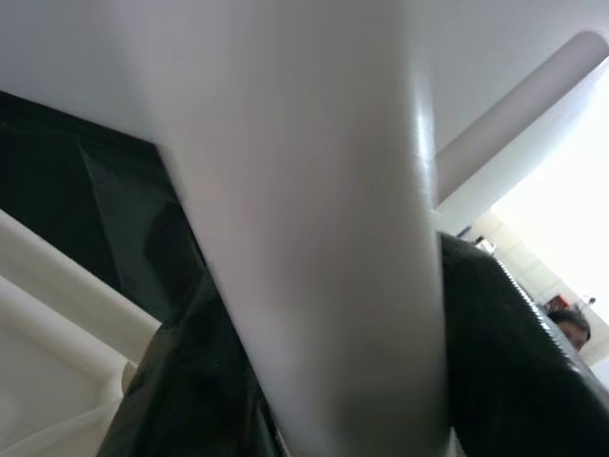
Query: The spot at pixel column 197, row 309: less than 4 cm from camera?
Result: Nope.
Query: Is the gap between the camera and the spot at pixel column 410, row 368 smaller than 10 cm?
Result: Yep.
